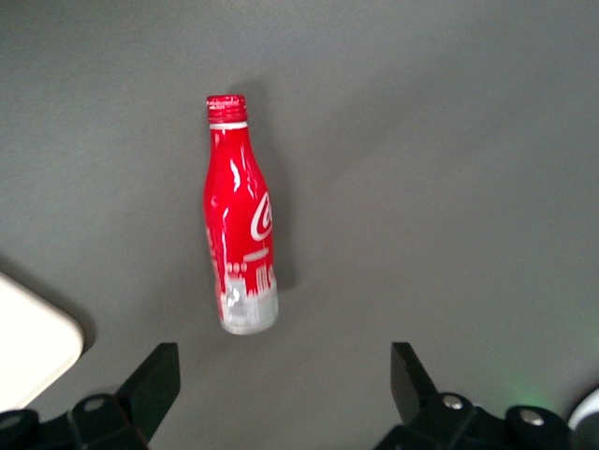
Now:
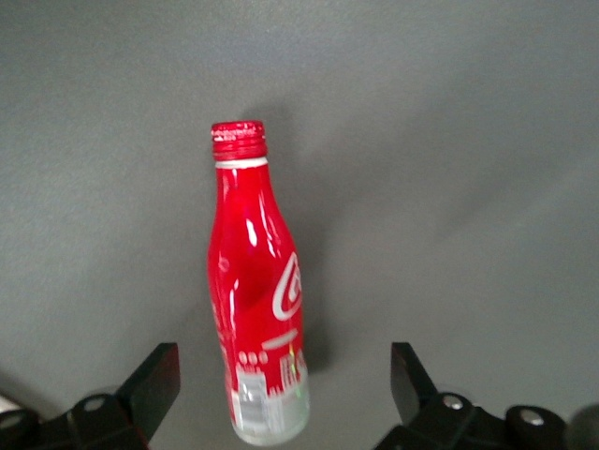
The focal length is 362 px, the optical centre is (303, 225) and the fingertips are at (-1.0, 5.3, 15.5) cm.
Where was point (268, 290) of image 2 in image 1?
[248, 218]
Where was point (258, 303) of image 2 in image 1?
[240, 227]
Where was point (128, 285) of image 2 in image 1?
[141, 217]
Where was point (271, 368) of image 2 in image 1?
[250, 275]
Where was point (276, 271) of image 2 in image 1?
[253, 204]
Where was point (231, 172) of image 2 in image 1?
[221, 132]
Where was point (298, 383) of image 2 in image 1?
[269, 290]
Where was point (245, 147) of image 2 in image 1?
[231, 114]
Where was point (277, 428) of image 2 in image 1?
[254, 320]
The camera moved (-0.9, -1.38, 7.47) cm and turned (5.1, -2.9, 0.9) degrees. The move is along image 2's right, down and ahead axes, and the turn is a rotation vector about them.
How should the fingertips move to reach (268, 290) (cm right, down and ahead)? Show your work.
In image 1: (248, 218)
Lens distortion: small
Corrected for the turn = (248, 218) rotated by (-5.1, 2.9, -0.9) degrees = (267, 251)
Disparity in y = 251 - 290 = -39 px
Pixels from centre = 251 - 225 = 26 px
Depth = (focal length × move down - pixels from centre × move ahead) / disparity = (362 × (-1.38) - 26 × 7.47) / (-39) = (-499.56 - 194.22) / (-39) = -693.78 / (-39) = 17.8 cm
Right of the camera = (x - centre x) × depth / focal length = (268 - 303) × 17.8 / 362 = -1.7 cm
Down from the camera = (y - centre y) × depth / focal length = (290 - 225) × 17.8 / 362 = 3.2 cm
From the fingertips = (right, down, depth) - fingertips = (-1.7, 3.2, 17.8) - (-1.0, 5.3, 15.5) = (-0.7, -2.1, 2.3) cm
Would closing now pinch that exact spot? no
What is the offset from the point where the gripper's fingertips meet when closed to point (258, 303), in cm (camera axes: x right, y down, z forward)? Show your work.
In image 1: (240, 227)
Lens distortion: small
Corrected for the turn = (240, 227) rotated by (-5.1, 2.9, -0.9) degrees = (259, 260)
Disparity in y = 260 - 303 = -43 px
Pixels from centre = 260 - 225 = 35 px
Depth = (focal length × move down - pixels from centre × move ahead) / disparity = (362 × (-1.38) - 35 × 7.47) / (-43) = (-499.56 - 261.45) / (-43) = -761.01 / (-43) = 17.7 cm
Right of the camera = (x - centre x) × depth / focal length = (258 - 303) × 17.7 / 362 = -2.2 cm
Down from the camera = (y - centre y) × depth / focal length = (303 - 225) × 17.7 / 362 = 3.8 cm
From the fingertips = (right, down, depth) - fingertips = (-2.2, 3.8, 17.7) - (-1.0, 5.3, 15.5) = (-1.2, -1.5, 2.2) cm
Would closing now pinch that exact spot? no
